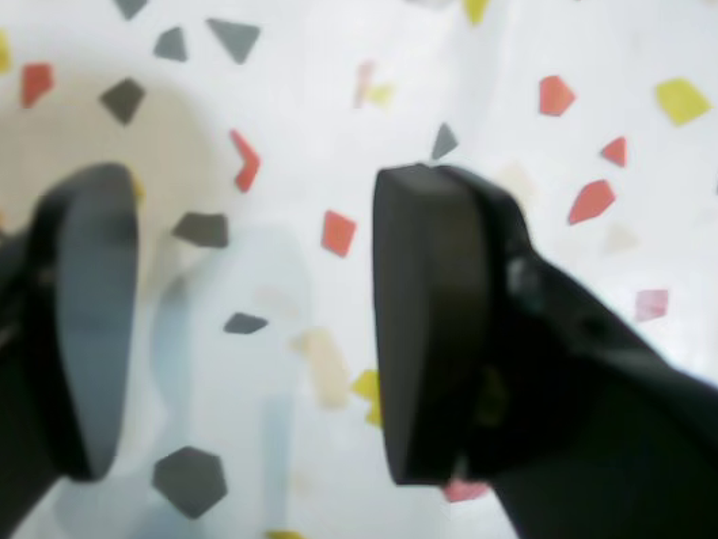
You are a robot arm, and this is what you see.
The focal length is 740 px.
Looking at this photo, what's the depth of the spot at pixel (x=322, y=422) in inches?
6.0
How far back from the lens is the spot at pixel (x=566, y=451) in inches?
3.3
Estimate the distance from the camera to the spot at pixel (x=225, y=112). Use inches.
5.6
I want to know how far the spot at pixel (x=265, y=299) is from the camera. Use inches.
5.8
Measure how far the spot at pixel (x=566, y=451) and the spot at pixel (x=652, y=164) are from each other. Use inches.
4.1
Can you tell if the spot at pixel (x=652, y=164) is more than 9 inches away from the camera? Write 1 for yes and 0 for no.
0
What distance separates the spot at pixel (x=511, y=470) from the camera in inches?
3.8
